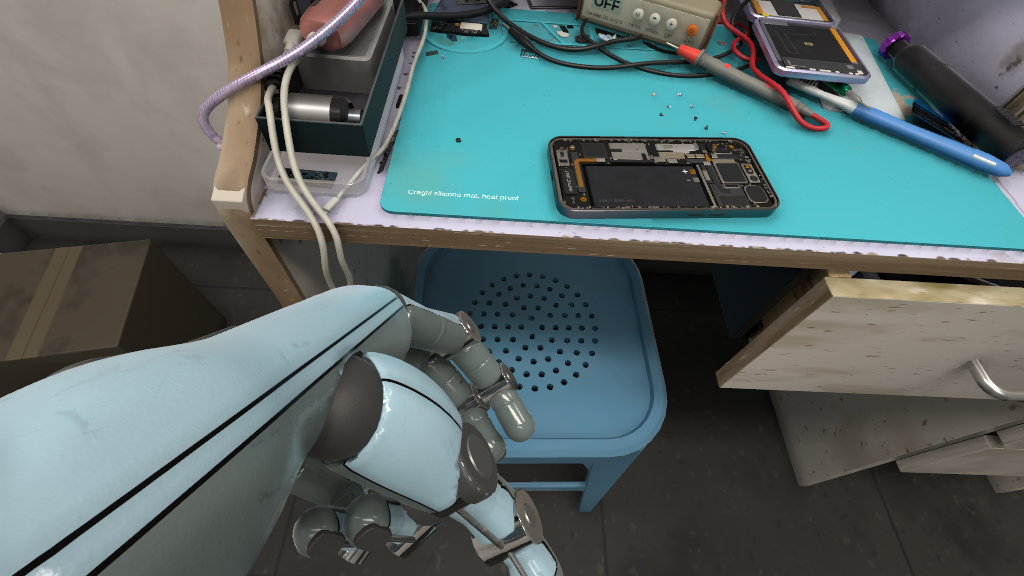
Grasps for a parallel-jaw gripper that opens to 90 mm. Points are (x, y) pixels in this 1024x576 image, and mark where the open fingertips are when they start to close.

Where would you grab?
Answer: [[642, 135], [676, 229]]

